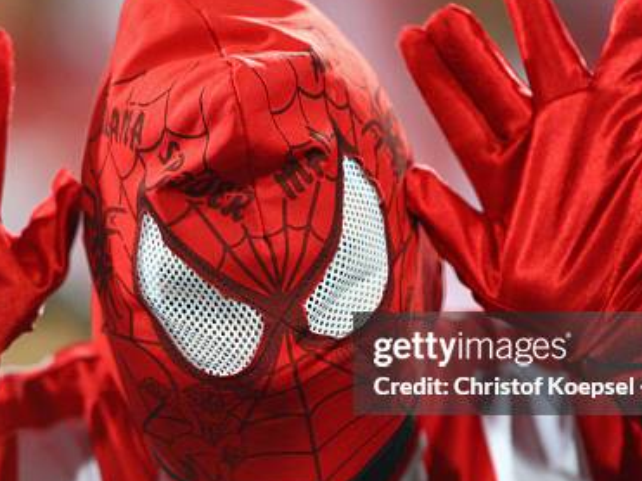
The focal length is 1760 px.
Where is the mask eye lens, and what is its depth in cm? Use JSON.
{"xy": [352, 260], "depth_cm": 91.7}
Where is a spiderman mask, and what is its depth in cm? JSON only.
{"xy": [244, 232], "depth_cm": 89.8}
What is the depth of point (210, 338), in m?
0.905
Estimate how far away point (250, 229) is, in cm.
89.8
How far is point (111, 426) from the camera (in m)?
1.038
